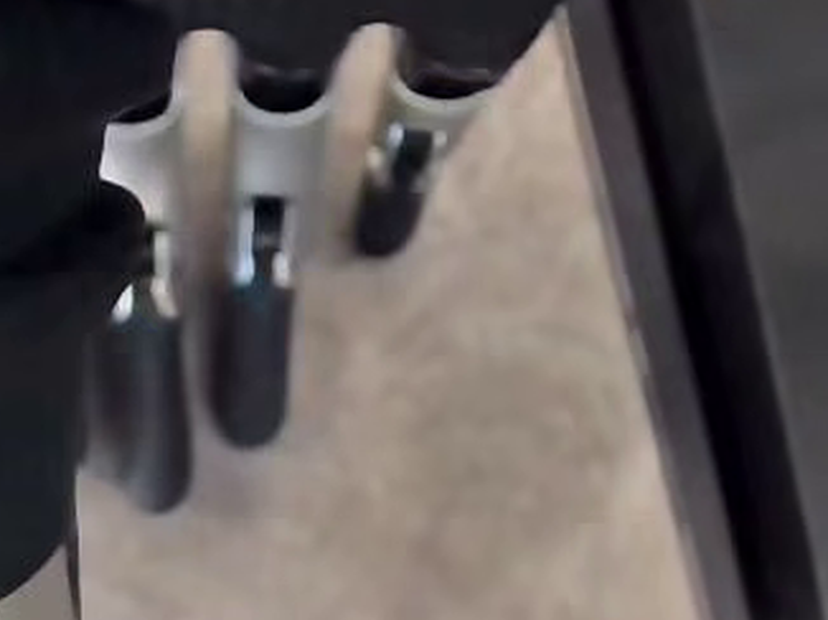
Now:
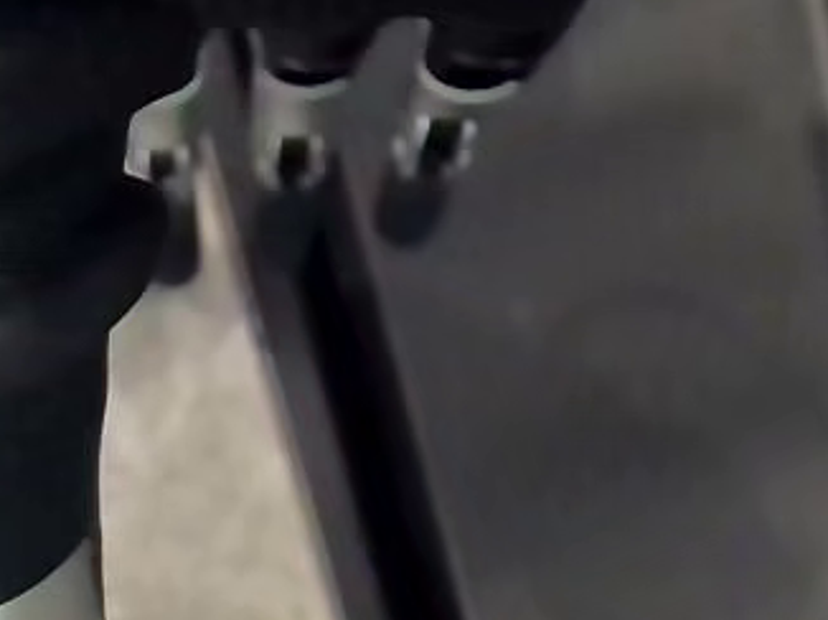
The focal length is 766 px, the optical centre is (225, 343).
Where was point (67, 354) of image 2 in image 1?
on the gripper
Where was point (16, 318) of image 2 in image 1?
on the gripper
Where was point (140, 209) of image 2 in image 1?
on the gripper
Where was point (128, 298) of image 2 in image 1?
on the gripper
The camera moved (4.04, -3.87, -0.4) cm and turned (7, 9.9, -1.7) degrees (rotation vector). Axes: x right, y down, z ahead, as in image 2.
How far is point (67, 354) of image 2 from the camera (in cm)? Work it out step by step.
Same point in image 1: it moves with the camera, so can't triangulate
Depth ≈ 6.5 cm
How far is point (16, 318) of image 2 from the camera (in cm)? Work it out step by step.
Same point in image 1: it moves with the camera, so can't triangulate
Depth ≈ 6.0 cm
